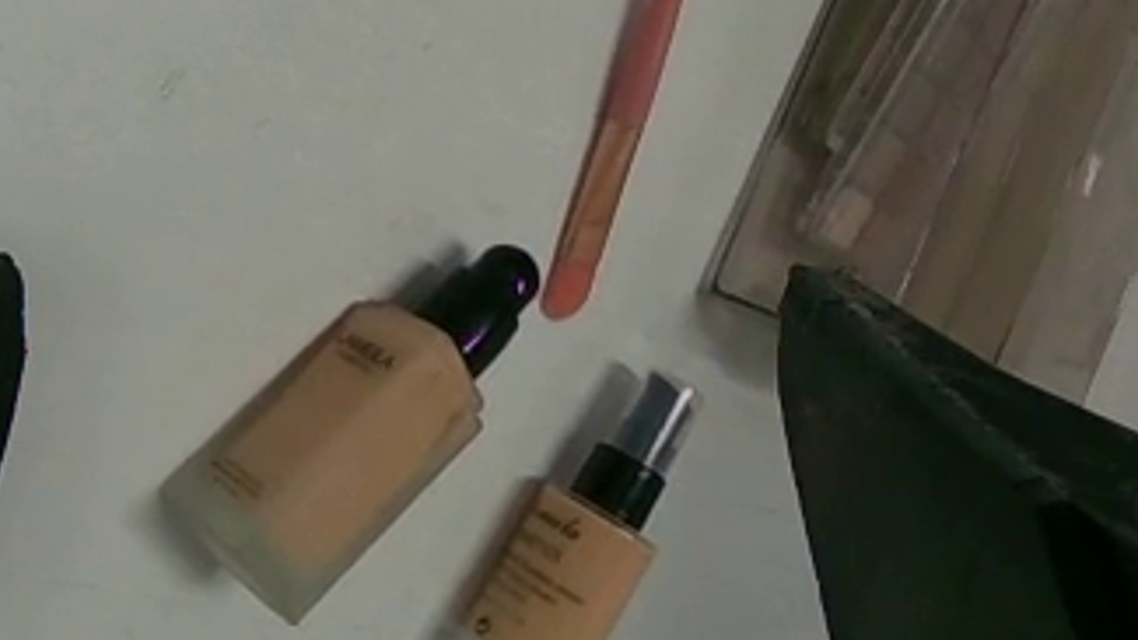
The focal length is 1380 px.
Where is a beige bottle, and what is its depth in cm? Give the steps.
Pixel: (544, 613)
Opposite edges: (534, 500), (649, 566)
Apparent size = sqrt((649 - 534)^2 + (566 - 500)^2) = 133 px
True size ≈ 3.6 cm
Distance from the camera = focal length * true size / apparent size = 1380 * 3.6 / 133 = 37.4 cm
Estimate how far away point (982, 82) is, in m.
0.45
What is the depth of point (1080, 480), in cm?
8.5
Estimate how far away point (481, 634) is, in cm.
37.4
